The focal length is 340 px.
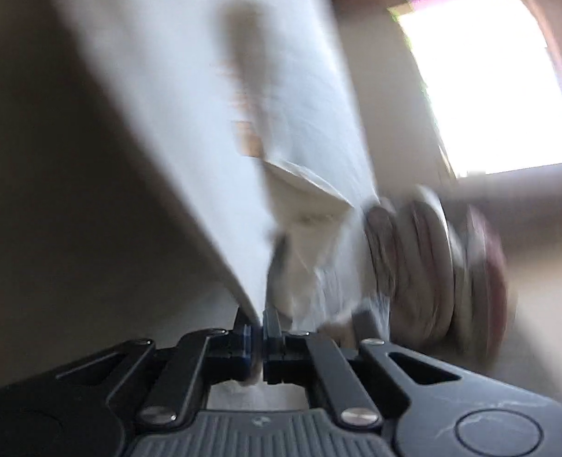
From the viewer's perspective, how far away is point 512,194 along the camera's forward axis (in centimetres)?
202.3

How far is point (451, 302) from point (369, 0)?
2250mm

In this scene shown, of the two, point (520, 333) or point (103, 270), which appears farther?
point (520, 333)

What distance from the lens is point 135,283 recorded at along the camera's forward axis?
0.673 ft

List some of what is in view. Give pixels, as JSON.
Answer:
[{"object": "T-shirt", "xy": [209, 88]}, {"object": "bright window", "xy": [487, 88]}]

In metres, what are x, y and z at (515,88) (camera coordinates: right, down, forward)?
(1.874, -1.106, 2.102)

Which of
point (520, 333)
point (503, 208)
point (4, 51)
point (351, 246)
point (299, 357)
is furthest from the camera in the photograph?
point (503, 208)

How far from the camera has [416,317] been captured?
1.041 m

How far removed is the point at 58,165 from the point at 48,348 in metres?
0.103

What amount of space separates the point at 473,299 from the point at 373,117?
1.788 metres

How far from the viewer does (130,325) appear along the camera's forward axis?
0.195 metres

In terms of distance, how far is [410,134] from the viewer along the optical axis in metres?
2.385

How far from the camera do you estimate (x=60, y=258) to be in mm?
160

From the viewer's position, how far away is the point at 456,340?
3.592ft

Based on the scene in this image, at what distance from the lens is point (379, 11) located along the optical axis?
2.266 metres

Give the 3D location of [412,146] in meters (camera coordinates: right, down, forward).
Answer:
(0.982, -0.608, 2.395)

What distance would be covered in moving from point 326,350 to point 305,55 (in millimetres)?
904

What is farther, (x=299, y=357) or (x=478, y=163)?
(x=478, y=163)
